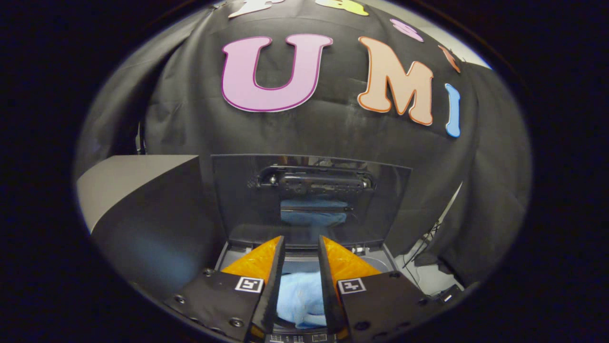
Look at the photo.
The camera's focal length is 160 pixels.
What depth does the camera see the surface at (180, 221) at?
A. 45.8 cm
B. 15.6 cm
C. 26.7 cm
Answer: B
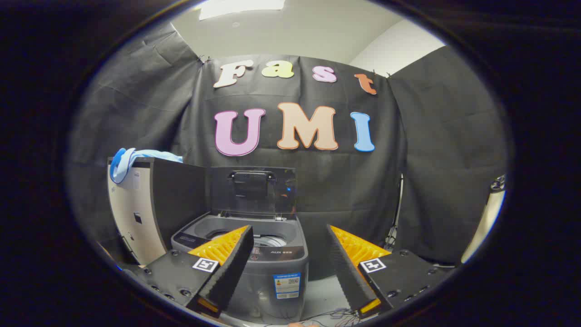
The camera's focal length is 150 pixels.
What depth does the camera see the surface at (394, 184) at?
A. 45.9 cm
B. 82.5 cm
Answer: B
